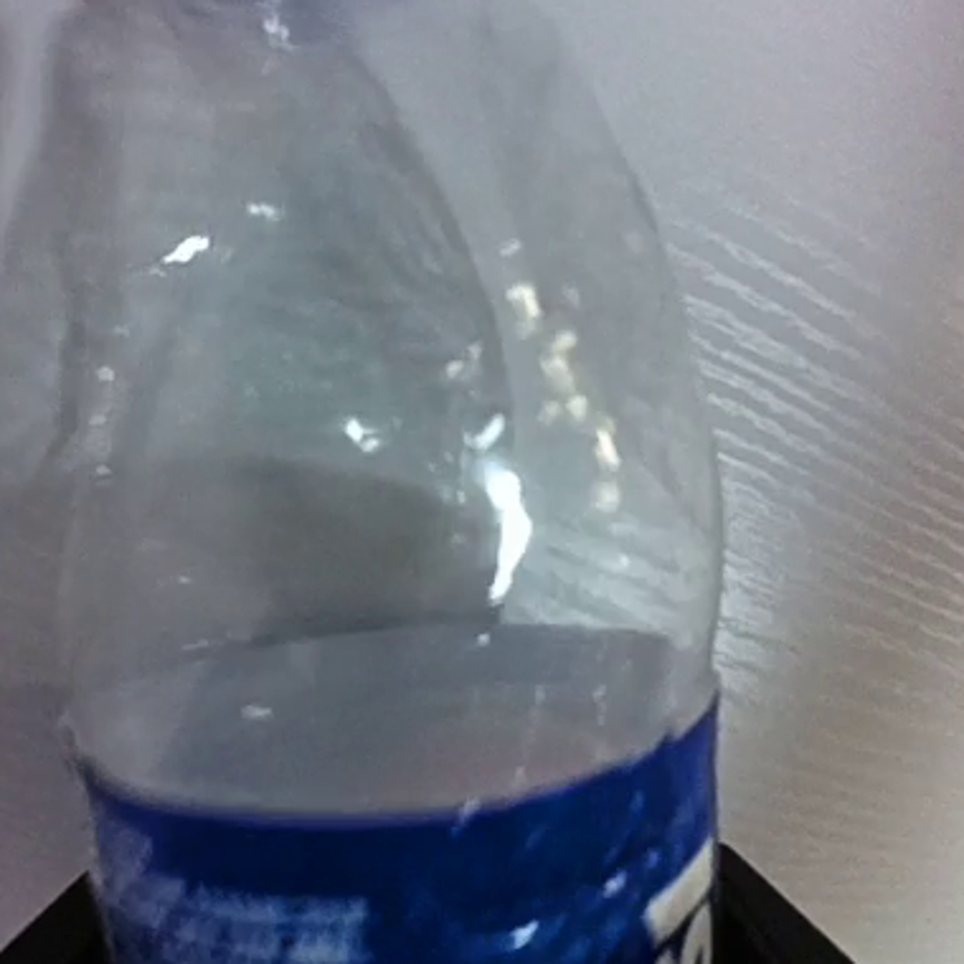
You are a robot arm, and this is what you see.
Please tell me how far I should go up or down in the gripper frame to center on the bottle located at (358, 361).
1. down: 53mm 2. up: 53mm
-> 2.
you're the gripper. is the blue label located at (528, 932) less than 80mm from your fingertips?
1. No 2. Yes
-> 2.
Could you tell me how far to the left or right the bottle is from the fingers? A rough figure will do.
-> Left: 7mm
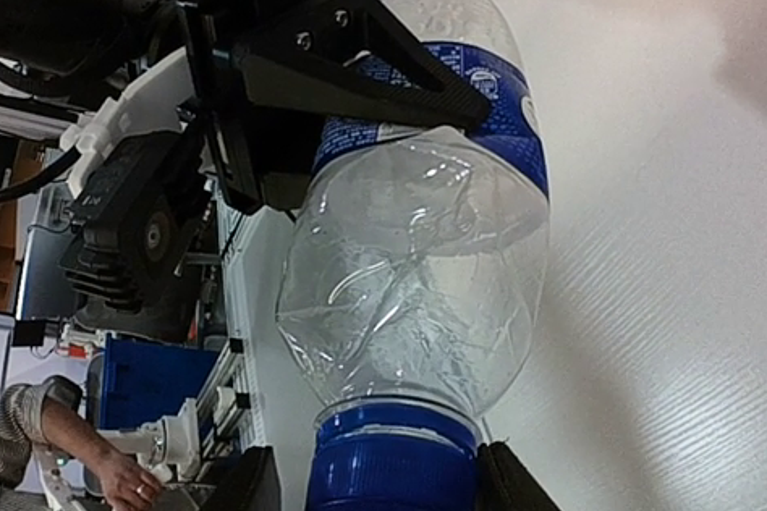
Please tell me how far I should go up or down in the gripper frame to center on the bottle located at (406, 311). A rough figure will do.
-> Up: 13mm
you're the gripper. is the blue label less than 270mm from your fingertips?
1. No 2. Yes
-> 2.
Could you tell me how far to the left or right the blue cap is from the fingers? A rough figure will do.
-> Right: 3mm
